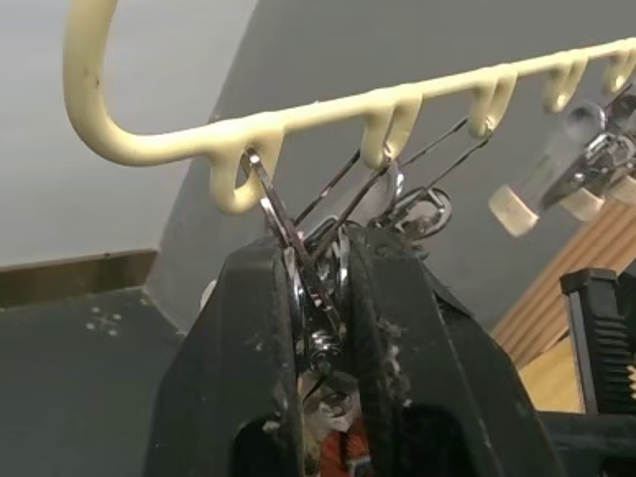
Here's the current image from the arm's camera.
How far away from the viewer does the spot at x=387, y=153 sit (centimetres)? The camera is 12.8 cm from the spot at x=387, y=153.
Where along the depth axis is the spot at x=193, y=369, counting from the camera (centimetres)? Estimated at 7.2 cm.
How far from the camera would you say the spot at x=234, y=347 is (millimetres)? 72 mm or so.
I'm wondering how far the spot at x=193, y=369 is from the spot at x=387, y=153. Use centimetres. They're about 7.0 cm apart.
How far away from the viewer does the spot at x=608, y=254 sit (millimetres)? Its depth is about 548 mm.
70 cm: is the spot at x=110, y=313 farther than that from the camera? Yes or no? Yes
